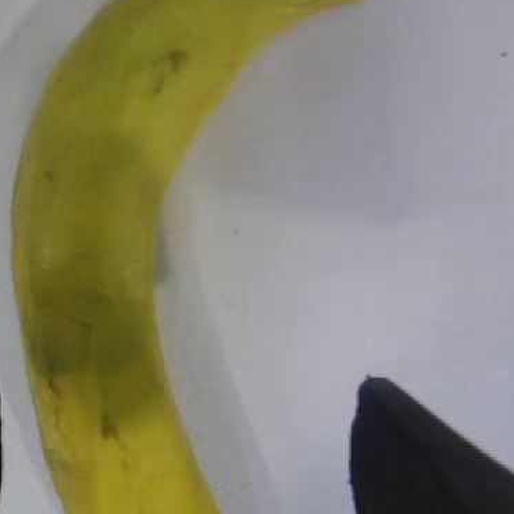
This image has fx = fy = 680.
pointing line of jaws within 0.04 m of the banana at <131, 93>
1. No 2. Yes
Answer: 1.
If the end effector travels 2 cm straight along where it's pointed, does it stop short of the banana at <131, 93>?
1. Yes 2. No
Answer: 1.
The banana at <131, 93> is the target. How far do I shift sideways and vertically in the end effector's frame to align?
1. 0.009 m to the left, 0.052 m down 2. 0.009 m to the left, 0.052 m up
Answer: 2.
